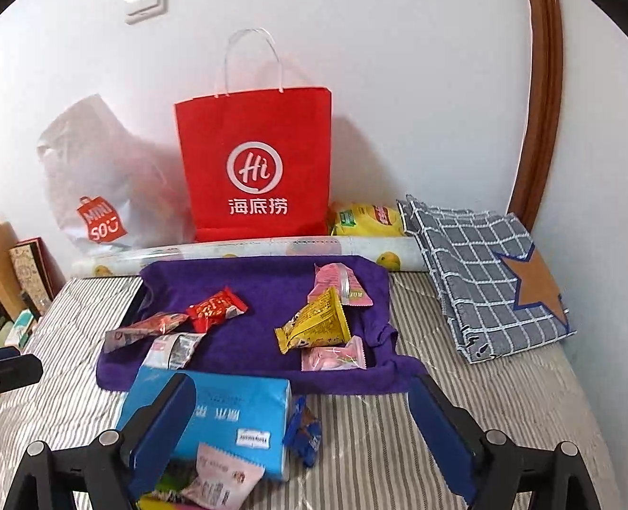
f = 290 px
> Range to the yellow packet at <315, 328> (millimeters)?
309 millimeters
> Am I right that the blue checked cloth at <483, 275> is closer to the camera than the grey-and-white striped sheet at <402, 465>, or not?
no
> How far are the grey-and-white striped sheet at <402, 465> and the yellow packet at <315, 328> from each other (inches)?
6.8 inches
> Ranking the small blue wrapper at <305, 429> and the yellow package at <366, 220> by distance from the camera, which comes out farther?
the yellow package
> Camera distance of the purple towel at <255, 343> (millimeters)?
336 millimeters
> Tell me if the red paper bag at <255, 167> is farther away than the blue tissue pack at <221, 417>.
yes
